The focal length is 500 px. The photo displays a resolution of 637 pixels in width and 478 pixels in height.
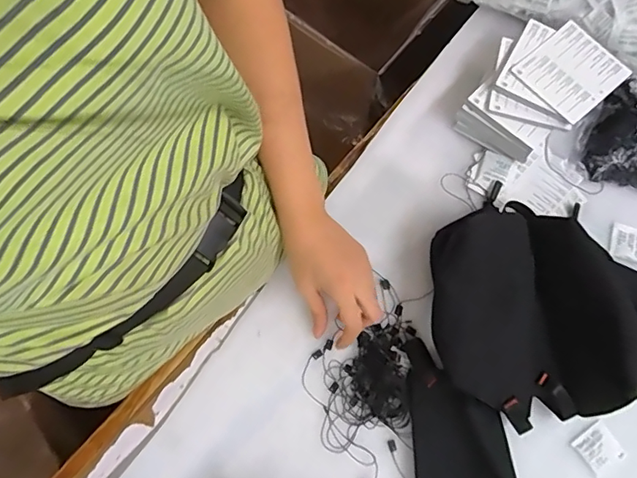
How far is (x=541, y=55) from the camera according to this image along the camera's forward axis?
0.566 meters

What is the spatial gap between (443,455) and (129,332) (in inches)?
12.24

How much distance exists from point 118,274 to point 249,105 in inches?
5.42

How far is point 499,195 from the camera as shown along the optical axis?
572 mm

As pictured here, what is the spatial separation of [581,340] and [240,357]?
1.078 ft

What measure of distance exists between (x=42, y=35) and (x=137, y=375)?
0.342 meters

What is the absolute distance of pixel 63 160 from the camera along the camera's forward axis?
229mm

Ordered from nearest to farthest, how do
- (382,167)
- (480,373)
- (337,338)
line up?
(480,373), (337,338), (382,167)

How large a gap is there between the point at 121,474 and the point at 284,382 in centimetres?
17.7

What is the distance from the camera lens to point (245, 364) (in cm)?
51.7

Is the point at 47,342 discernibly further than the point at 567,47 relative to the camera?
No

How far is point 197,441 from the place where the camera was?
1.620ft

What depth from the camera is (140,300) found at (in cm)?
34.0

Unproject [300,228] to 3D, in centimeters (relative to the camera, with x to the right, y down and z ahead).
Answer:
(-1.7, -1.0, 47.0)

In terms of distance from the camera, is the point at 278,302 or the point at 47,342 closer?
the point at 47,342

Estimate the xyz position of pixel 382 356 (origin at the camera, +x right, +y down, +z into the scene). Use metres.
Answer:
(0.065, 0.120, 0.512)

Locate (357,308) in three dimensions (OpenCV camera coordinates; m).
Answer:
(0.038, 0.066, 0.479)

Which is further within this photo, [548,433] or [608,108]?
[608,108]

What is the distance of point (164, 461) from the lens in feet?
1.594

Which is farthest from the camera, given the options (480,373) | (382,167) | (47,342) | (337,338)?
(382,167)

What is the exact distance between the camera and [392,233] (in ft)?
1.832

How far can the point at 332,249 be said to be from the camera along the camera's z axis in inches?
18.74

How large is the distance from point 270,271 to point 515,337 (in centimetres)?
24.2
